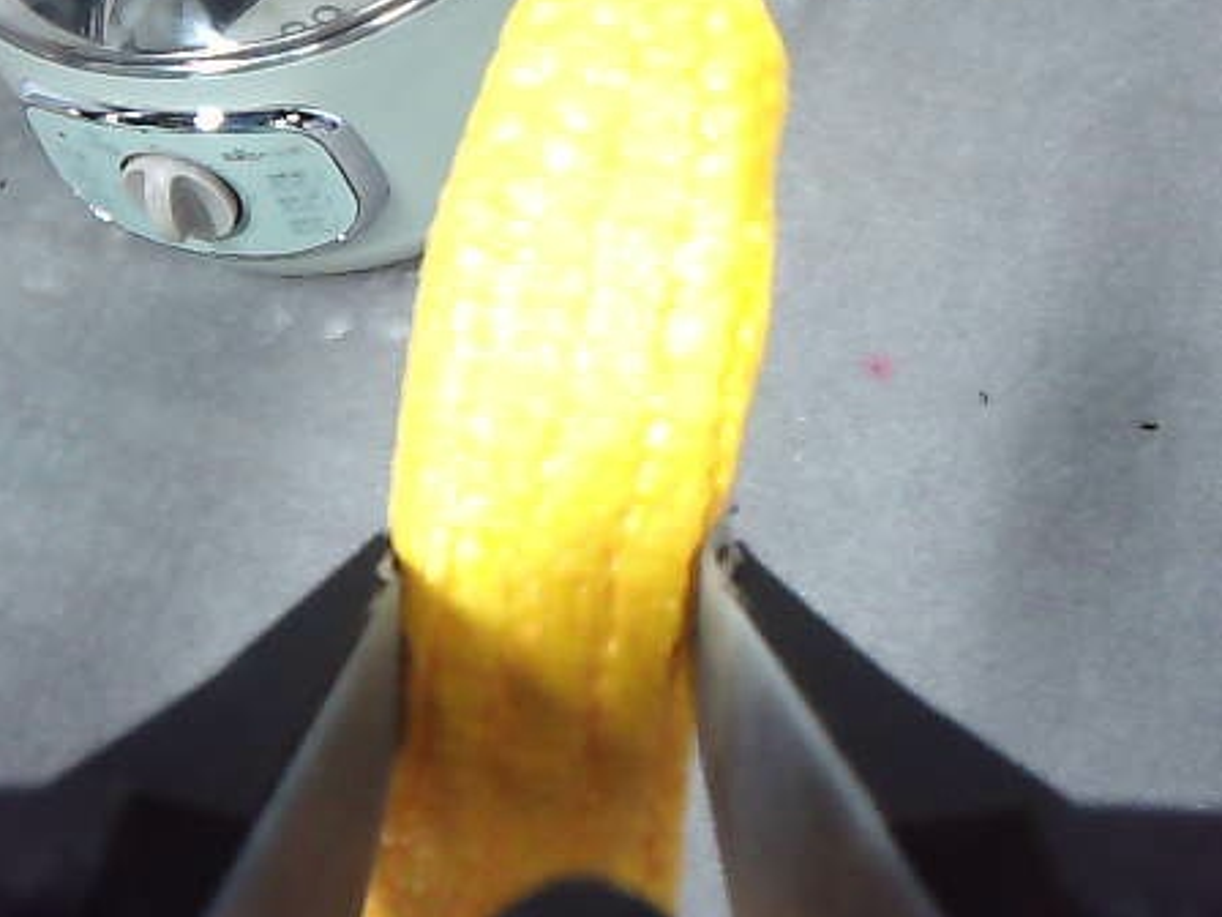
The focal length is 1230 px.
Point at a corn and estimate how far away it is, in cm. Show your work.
Location: (601, 246)
Endpoints: (399, 419), (733, 469)
Apparent span = √((733 - 399)² + (469 - 419)²) = 338 px
Real span ≈ 3.3 cm
Distance from the camera = focal length × real span / apparent span = 1230 × 3.3 / 338 = 12.0 cm
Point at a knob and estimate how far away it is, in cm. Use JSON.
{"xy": [181, 195], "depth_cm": 40.7}
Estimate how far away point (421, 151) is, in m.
0.41
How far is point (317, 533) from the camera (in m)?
0.43
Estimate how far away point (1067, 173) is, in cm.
46.6
